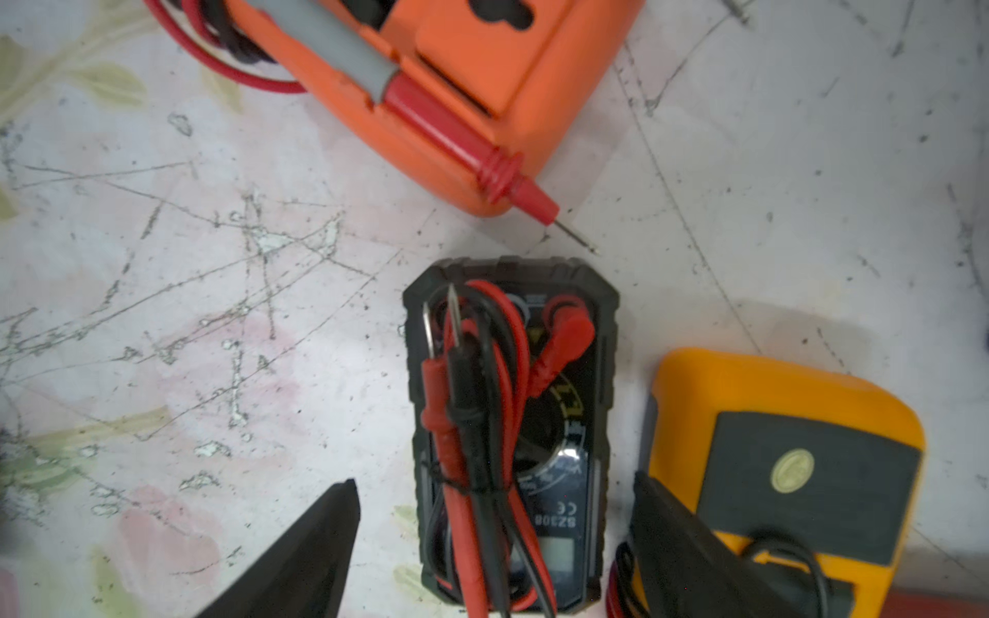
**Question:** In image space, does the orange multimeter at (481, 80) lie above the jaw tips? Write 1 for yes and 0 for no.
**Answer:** 1

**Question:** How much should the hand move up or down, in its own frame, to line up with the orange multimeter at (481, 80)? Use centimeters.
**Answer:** up 9.5

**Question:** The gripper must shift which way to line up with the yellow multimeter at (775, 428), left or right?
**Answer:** right

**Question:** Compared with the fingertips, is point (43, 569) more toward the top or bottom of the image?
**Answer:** bottom

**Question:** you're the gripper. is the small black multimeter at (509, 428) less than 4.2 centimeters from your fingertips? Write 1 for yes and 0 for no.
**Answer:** 1

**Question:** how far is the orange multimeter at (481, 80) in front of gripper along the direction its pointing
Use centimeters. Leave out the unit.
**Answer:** 3.1

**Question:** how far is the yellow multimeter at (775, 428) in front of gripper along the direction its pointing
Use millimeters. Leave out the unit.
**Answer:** 10

